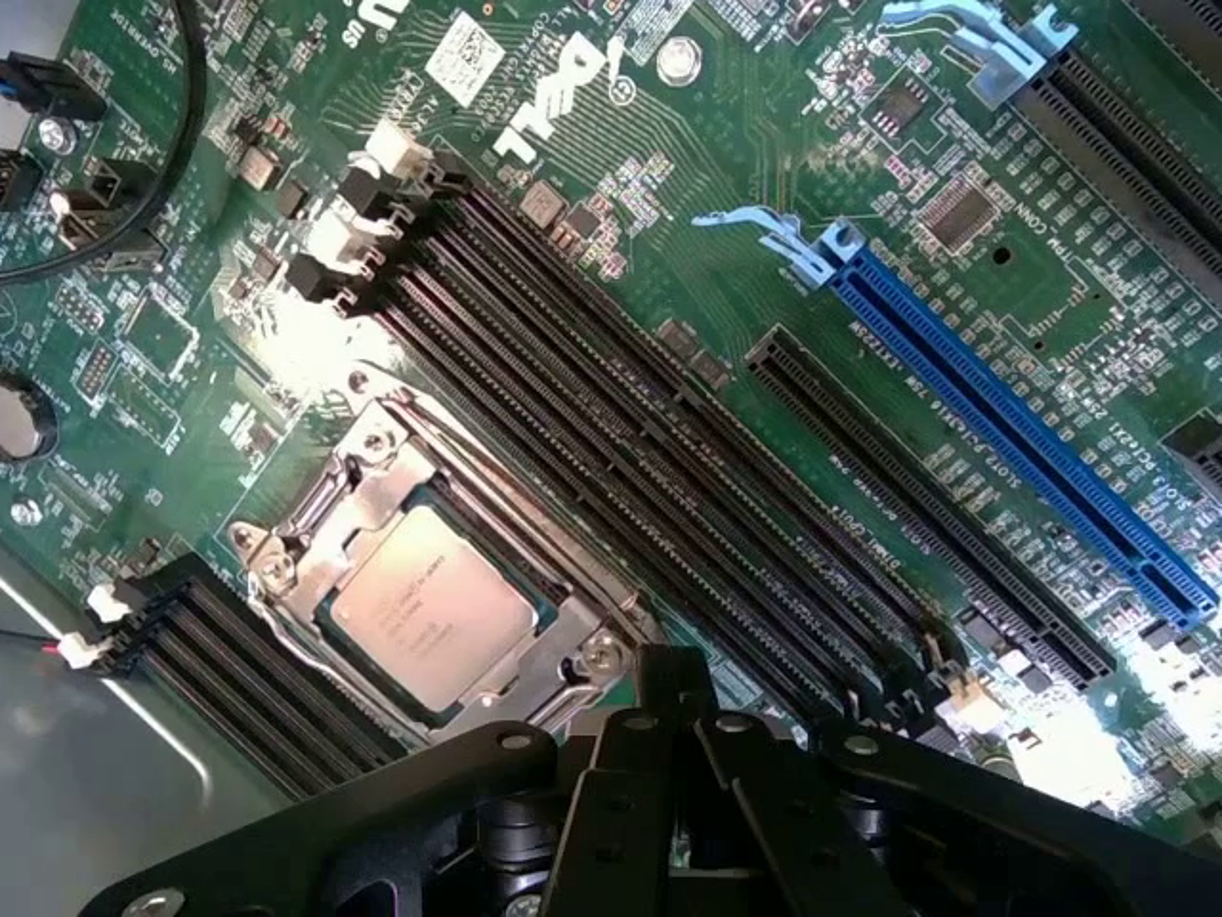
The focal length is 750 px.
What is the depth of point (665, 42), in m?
0.135
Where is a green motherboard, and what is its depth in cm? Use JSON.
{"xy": [650, 191], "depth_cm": 14.3}
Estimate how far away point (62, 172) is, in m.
0.173
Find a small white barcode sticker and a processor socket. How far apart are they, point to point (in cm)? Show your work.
Small white barcode sticker: pixel (463, 58), depth ≈ 14.4 cm
Processor socket: pixel (449, 602), depth ≈ 17.3 cm
Difference across the image ≈ 11.1 cm
Depth difference = 17.3 - 14.4 = 2.9 cm
Total distance = √(difference across the image² + depth difference²) = √(11.1² + 2.9²) = 11.5 cm
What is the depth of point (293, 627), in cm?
19.2
